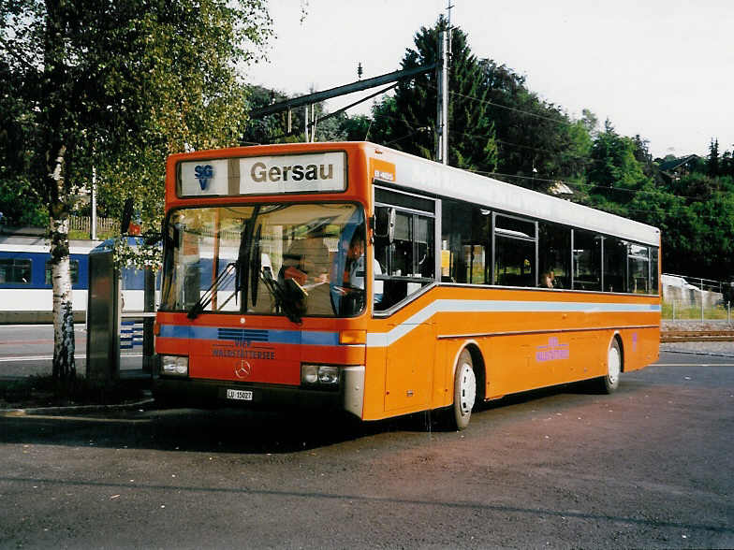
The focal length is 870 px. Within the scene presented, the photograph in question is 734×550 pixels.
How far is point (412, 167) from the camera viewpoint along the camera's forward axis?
903 centimetres

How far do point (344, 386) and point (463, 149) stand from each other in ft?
74.1

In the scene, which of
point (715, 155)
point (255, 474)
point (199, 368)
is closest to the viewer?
point (255, 474)

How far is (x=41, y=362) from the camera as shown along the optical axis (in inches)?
653

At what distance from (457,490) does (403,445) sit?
2.07 m

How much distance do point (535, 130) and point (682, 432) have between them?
28.2m

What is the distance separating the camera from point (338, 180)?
8.27 meters

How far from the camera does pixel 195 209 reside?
29.4 ft

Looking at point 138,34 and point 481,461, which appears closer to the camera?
point 481,461

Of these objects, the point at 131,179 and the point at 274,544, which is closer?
the point at 274,544

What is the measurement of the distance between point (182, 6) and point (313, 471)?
6.99 metres

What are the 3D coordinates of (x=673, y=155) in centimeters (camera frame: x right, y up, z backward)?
(446, 174, -1267)

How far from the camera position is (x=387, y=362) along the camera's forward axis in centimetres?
837

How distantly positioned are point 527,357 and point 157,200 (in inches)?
225

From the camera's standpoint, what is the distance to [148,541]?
17.5 feet

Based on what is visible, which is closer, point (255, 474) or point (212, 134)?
point (255, 474)

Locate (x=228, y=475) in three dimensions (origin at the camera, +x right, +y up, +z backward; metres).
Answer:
(-1.15, -1.67, -7.22)

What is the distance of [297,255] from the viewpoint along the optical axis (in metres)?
8.26

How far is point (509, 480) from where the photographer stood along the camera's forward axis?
7274 mm

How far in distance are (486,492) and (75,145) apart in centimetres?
774

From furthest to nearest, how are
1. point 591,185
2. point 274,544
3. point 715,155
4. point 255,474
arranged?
point 591,185, point 715,155, point 255,474, point 274,544

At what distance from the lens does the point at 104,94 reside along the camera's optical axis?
37.2ft

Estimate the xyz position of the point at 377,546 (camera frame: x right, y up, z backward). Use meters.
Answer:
(0.07, -1.67, -5.33)
